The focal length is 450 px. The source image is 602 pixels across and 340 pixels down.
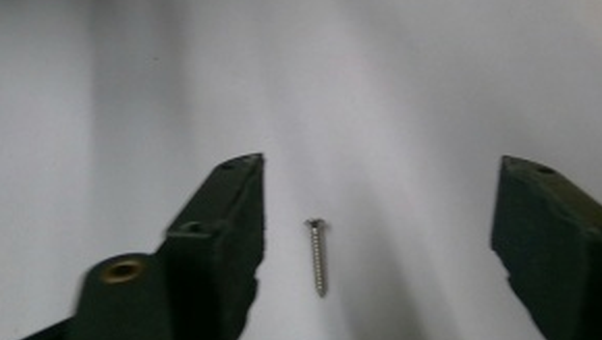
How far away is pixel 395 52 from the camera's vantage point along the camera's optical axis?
18.7 cm

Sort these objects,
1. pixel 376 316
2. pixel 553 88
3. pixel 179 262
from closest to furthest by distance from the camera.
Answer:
pixel 179 262 < pixel 376 316 < pixel 553 88

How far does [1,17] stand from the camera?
0.822 ft

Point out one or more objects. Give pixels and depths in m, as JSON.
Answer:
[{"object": "screw", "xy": [318, 258], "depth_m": 0.152}]

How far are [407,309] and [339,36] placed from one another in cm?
11.9

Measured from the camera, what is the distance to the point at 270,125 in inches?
7.22

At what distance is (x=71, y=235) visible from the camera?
0.587 feet

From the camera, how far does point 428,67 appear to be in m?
0.179

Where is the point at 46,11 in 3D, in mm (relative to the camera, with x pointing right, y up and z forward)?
(-134, 85, 246)

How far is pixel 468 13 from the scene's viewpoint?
0.616 feet

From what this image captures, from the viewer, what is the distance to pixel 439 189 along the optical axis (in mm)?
154

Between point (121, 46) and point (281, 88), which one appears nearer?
point (281, 88)

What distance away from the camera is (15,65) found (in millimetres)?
231

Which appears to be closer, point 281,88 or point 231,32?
point 281,88

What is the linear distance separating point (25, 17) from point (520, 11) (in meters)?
0.247

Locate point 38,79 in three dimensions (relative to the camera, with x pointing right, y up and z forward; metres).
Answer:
(-0.125, 0.043, 0.223)

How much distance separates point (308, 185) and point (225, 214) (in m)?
0.093

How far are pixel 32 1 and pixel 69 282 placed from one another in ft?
0.555
